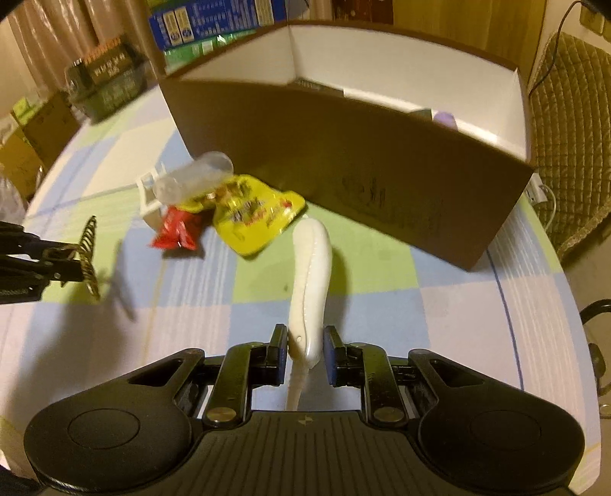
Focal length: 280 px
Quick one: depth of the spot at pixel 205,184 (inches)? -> 10.2 inches
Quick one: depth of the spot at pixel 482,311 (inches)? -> 7.4 inches
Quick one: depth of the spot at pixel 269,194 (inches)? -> 10.6 inches
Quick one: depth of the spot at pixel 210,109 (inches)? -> 8.9 inches
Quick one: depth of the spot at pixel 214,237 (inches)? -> 10.1 inches
